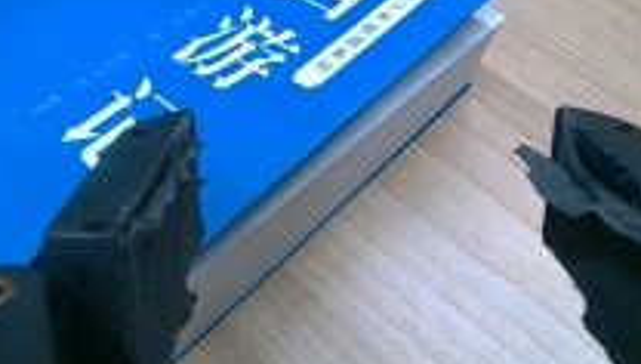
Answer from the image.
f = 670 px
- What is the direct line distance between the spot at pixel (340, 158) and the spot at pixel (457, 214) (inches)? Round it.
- 2 in
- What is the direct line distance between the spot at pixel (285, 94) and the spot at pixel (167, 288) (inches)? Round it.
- 3 in
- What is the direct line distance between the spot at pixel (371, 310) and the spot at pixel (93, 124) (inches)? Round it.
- 3 in
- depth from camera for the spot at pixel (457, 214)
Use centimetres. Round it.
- 18 cm
